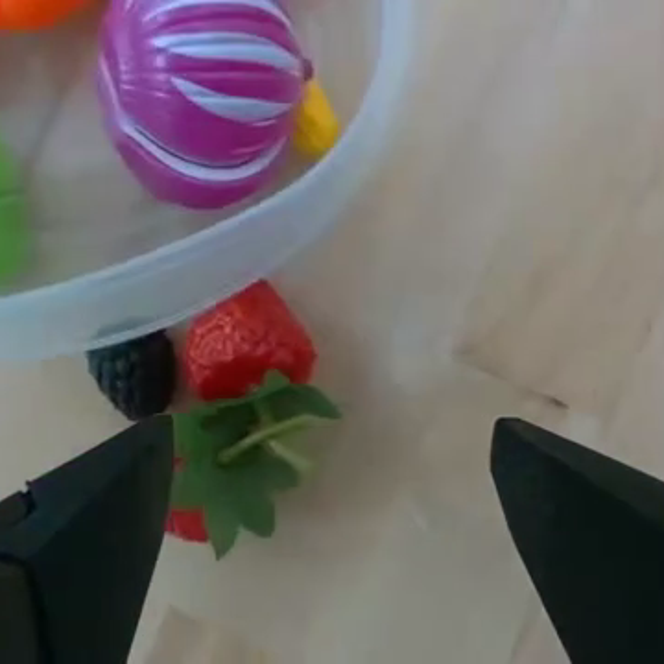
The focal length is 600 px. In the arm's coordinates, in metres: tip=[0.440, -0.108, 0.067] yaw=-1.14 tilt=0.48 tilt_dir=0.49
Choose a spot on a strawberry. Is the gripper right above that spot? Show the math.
Strawberry: pixel (240, 351)
Where the gripper would land: (324, 437)
Error right in the picture ≈ -0.020 m
Error up in the picture ≈ 0.020 m
Picture right, in the arm's axes = (cos(yaw), sin(yaw)) = (cos(-1.14), sin(-1.14)) = (0.418, -0.909)
Picture up, in the arm's axes = (-sin(yaw), cos(yaw)) = (0.909, 0.418)
Move = error right · picture right + error up · picture up = -0.020 · (0.418, -0.909) + 0.020 · (0.909, 0.418) = (0.010, 0.027) m
Target = tip + move = (0.440, -0.108) + (0.010, 0.027) = (0.450, -0.081) m
Length of the move = √(0.010² + 0.027²) = 0.029 m
Lined up (within 0.02 m)? 0.029 ≥ 0.02, so no
